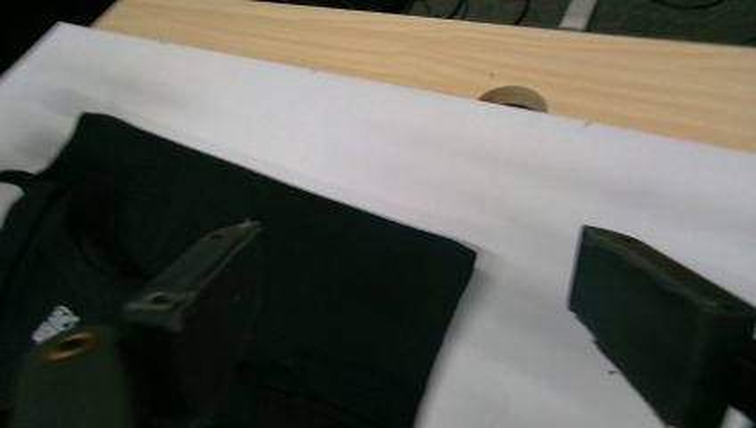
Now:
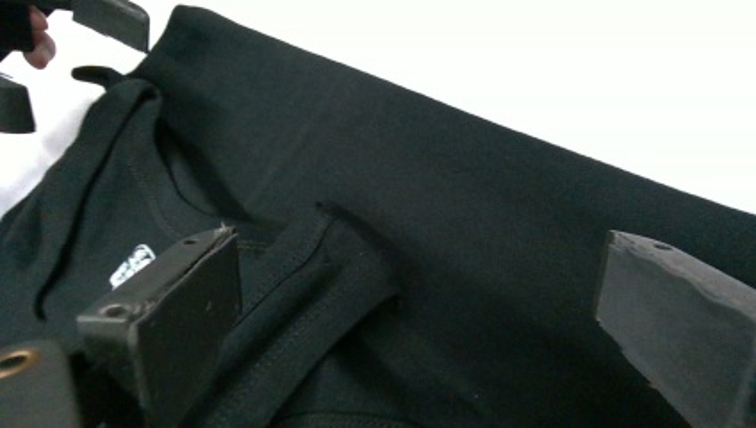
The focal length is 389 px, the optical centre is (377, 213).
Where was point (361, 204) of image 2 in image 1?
hidden
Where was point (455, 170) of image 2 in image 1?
[283, 224]
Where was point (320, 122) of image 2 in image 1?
[196, 199]
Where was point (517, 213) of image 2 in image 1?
[318, 247]
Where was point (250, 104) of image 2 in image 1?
[145, 190]
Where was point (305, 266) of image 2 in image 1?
hidden
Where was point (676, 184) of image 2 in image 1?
[404, 218]
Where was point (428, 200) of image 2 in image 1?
[267, 246]
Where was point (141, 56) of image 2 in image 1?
[49, 155]
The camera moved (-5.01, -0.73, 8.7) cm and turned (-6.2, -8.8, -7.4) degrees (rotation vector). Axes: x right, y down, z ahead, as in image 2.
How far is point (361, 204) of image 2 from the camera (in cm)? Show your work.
Same point in image 1: hidden, so can't triangulate
Depth by eye ≈ 16.3 cm
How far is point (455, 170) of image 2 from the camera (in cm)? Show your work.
Same point in image 1: (283, 224)
Lens distortion: small
Without the rotation = (283, 224) rotated by (6.2, 8.8, 7.4) degrees = (346, 174)
Parallax in x = 346 - 455 = -109 px
Pixels from centre = 346 - 377 = -31 px
Depth = (focal length * move right - pixels from centre * move ahead) / parallax = (389 * (-5.01) - (-31) * 8.7) / (-109) = (-1948.89 - (-269.7)) / (-109) = -1679.19 / (-109) = 15.4 cm
